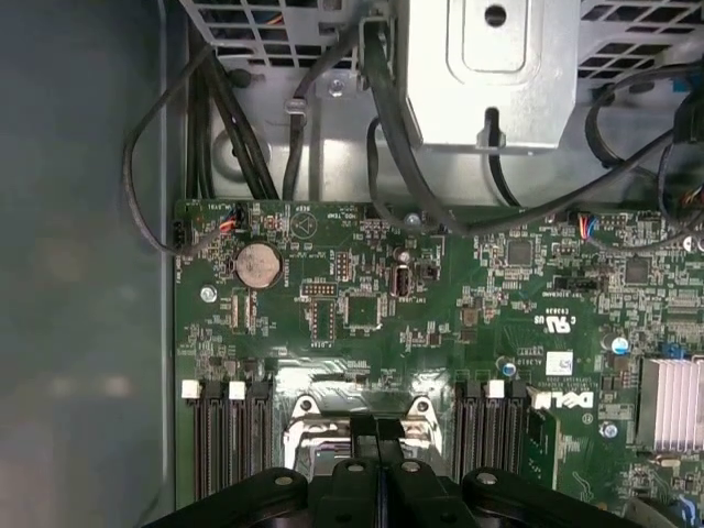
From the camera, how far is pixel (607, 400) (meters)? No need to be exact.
0.22 meters
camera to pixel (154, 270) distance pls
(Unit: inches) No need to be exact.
8 inches
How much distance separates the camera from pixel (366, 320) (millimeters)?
210 millimeters
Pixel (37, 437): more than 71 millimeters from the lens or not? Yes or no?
yes
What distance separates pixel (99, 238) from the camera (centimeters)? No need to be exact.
15 centimeters
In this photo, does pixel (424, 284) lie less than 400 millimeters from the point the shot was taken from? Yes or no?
yes
